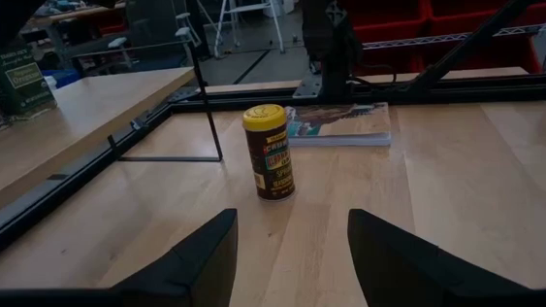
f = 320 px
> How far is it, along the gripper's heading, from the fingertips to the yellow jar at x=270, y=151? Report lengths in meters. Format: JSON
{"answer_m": 0.244}
